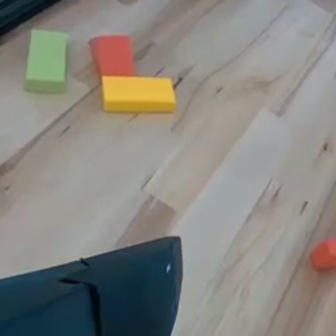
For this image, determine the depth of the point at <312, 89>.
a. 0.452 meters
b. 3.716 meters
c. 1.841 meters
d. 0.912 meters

a. 0.452 meters

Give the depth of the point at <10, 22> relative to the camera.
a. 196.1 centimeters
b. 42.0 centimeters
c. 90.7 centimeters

b. 42.0 centimeters

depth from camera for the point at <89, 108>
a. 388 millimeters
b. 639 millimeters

a. 388 millimeters

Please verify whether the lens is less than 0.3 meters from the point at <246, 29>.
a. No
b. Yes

a. No

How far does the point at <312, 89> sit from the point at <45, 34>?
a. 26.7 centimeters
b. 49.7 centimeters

a. 26.7 centimeters

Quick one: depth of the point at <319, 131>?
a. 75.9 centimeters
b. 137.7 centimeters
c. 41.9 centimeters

c. 41.9 centimeters

